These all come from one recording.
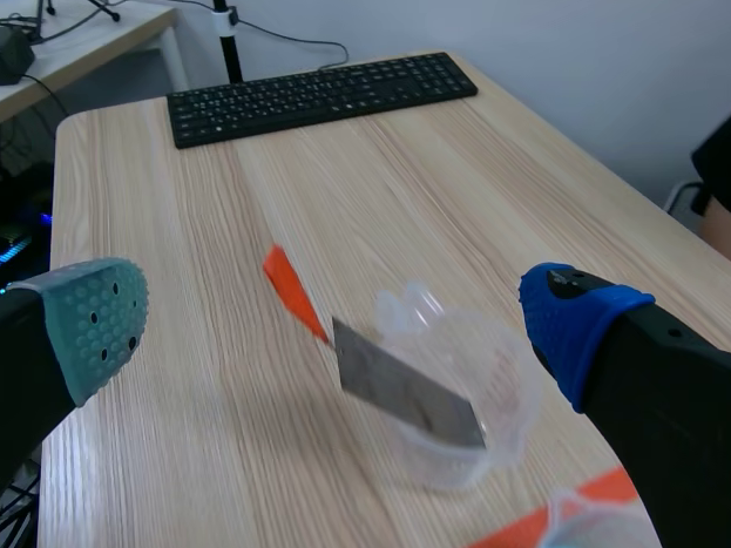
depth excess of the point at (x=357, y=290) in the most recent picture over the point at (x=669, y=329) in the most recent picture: 343 millimeters.
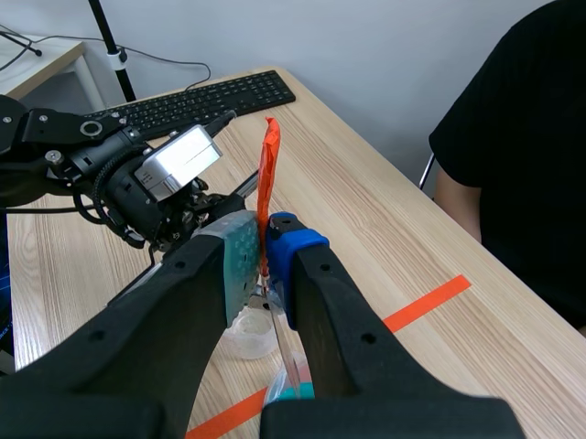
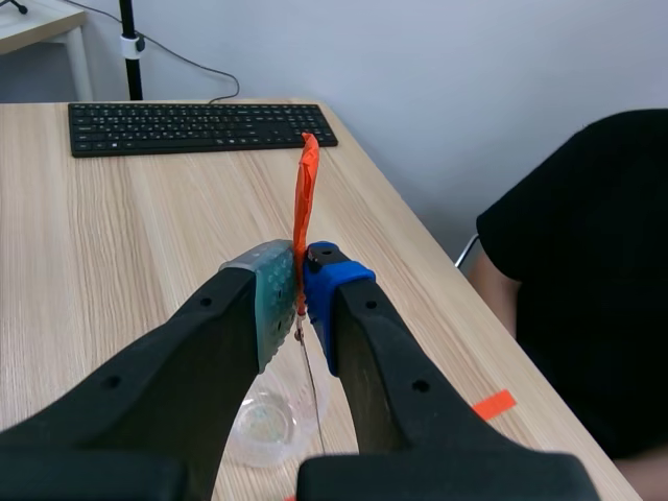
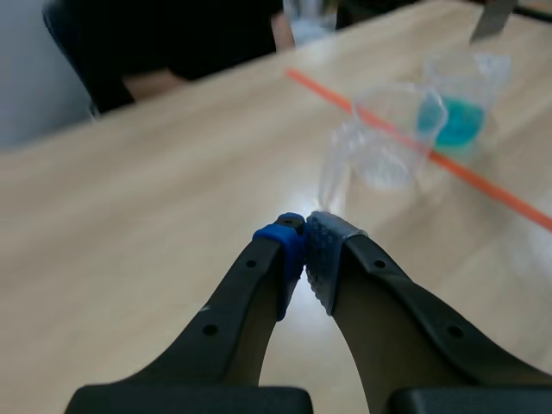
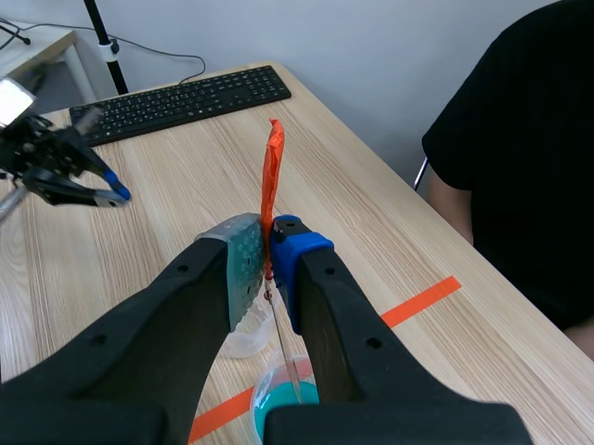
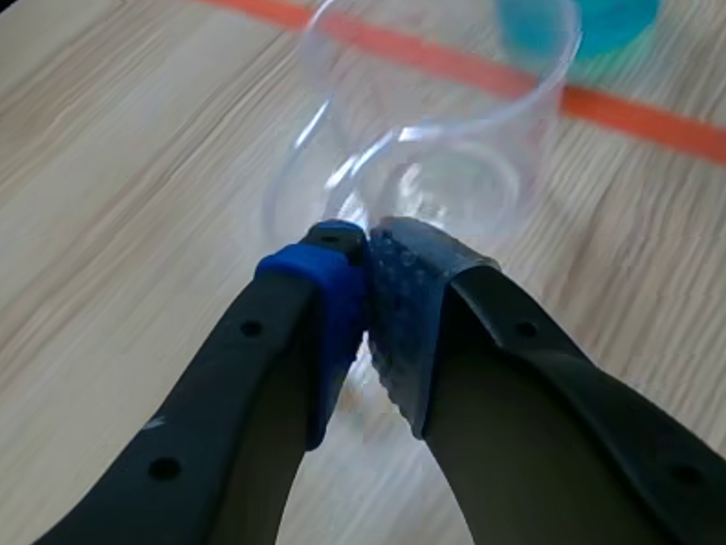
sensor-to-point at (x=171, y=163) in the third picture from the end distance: 430 millimeters.
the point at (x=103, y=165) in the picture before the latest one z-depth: 367 millimeters.
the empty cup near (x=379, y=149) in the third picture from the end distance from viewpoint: 332 millimeters.
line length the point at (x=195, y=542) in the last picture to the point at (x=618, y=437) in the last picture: 36 millimeters.
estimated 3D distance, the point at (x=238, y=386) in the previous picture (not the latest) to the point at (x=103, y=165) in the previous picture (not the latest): 277 millimeters.
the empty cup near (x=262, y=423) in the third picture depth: 395 millimeters.
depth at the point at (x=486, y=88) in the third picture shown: 751 millimeters.
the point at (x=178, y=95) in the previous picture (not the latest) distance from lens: 734 millimeters.
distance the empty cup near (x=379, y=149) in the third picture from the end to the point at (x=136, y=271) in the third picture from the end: 263 millimeters.
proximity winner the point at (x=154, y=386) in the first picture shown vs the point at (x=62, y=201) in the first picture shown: The point at (x=154, y=386) in the first picture shown.
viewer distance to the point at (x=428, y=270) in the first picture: 432 millimeters.
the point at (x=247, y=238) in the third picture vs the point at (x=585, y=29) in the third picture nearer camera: The point at (x=247, y=238) in the third picture.
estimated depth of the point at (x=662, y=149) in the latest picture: 308 millimeters.
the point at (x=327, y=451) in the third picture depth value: 395 millimeters.
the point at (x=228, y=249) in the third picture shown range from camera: 531 millimeters.
